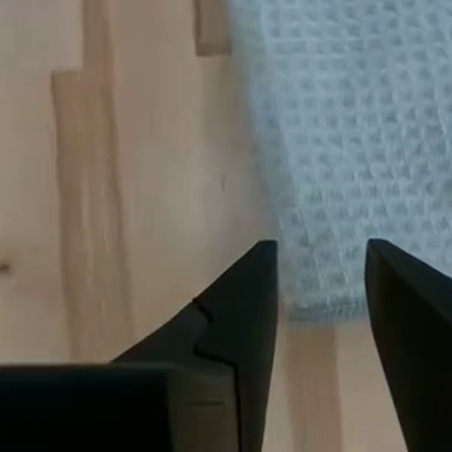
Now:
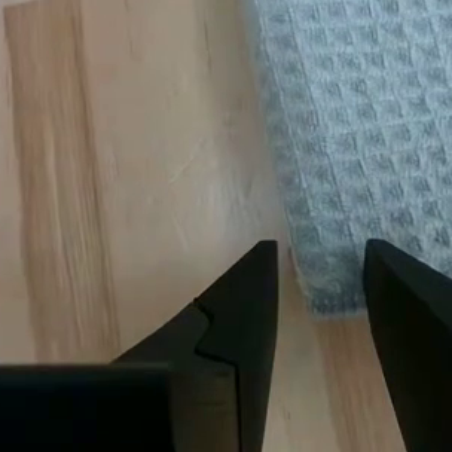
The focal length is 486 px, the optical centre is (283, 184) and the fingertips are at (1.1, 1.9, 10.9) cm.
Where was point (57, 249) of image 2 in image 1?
[88, 262]
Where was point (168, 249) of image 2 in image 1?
[175, 267]
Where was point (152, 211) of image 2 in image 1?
[163, 239]
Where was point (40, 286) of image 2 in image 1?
[74, 291]
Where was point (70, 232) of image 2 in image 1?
[99, 249]
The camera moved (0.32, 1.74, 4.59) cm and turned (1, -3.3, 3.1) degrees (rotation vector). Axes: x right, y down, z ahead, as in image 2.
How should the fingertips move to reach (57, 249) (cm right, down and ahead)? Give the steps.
In image 1: (88, 262)
Lens distortion: small
With the camera's turn undone = (88, 262) rotated by (-1, 3.3, -3.1) degrees = (124, 279)
Parallax in x = 124 − 57 = 67 px
Pixels from centre = 124 − 283 = -159 px
Depth = (focal length × move right − pixels from centre × move ahead) / parallax = (486 × 0.32 − (-159) × 4.59) / 67 = (155.52 − (-729.81)) / 67 = 885.33 / 67 = 13.2 cm
Right of the camera = (x − centre x) × depth / focal length = (57 − 283) × 13.2 / 486 = -6.1 cm
Down from the camera = (y − centre y) × depth / focal length = (249 − 184) × 13.2 / 486 = 1.8 cm
From the fingertips = (right, down, depth) − fingertips = (-6.1, 1.8, 13.2) − (1.1, 1.9, 10.9) = (-7.2, -0.1, 2.3) cm
If I closed now, would that point be between the fingertips? no
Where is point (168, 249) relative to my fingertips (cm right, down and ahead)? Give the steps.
In image 1: (175, 267)
Lens distortion: small
With the camera's turn undone = (175, 267) rotated by (-1, 3.3, -3.1) degrees = (209, 280)
Parallax in x = 209 − 168 = 41 px
Pixels from centre = 209 − 283 = -74 px
Depth = (focal length × move right − pixels from centre × move ahead) / parallax = (486 × 0.32 − (-74) × 4.59) / 41 = (155.52 − (-339.66)) / 41 = 495.18 / 41 = 12.1 cm
Right of the camera = (x − centre x) × depth / focal length = (168 − 283) × 12.1 / 486 = -2.9 cm
Down from the camera = (y − centre y) × depth / focal length = (249 − 184) × 12.1 / 486 = 1.6 cm
From the fingertips = (right, down, depth) − fingertips = (-2.9, 1.6, 12.1) − (1.1, 1.9, 10.9) = (-4.0, -0.3, 1.2) cm
If I closed now, would that point be between the fingertips? maybe
